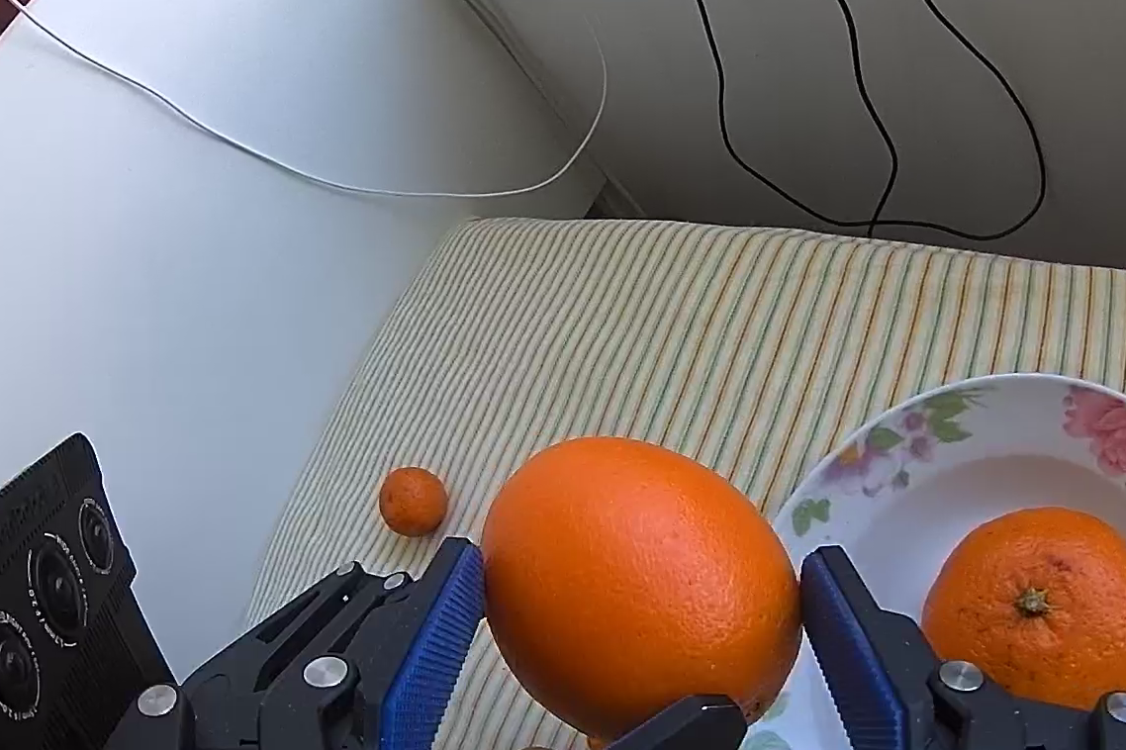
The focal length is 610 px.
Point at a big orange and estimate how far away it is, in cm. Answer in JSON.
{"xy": [640, 583], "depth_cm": 10.3}
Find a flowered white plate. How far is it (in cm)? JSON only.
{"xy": [970, 453], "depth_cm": 18.9}
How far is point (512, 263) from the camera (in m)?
0.404
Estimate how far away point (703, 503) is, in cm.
11.5
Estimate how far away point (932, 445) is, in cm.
19.4
